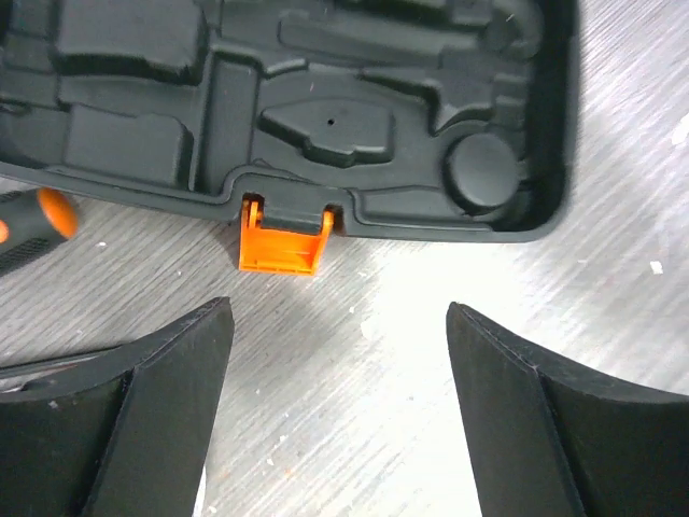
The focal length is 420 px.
the orange-and-black screwdriver offset from the jaw tips along pointing direction (metres)	0.03
gripper lateral delta to the orange-and-black screwdriver (metres)	0.12 to the left
